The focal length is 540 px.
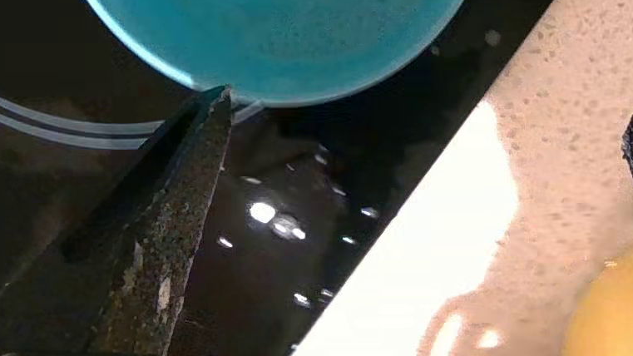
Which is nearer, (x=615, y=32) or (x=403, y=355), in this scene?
(x=615, y=32)

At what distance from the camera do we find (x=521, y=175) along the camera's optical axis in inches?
8.27

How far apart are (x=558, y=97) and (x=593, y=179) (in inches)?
1.51

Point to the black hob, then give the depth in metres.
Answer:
(52, 187), 0.215 metres

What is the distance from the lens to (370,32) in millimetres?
189

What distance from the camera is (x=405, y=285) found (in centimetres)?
22.8

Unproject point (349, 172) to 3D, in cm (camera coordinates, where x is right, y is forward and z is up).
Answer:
(1.4, 21.0, 0.2)

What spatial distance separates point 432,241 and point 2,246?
16.6cm

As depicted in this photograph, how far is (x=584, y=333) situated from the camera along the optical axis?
0.747 ft

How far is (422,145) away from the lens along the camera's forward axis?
0.206m

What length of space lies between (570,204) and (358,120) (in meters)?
0.094

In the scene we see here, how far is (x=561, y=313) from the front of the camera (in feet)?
0.756

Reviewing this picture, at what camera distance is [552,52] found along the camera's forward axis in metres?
0.194

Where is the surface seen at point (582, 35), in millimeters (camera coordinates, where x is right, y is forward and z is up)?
(101, 191, 54)

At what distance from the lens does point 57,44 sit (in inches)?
7.78

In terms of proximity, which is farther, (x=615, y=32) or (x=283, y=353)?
(x=283, y=353)

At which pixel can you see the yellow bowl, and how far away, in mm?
(627,345), 210 mm

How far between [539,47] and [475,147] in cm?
4.5
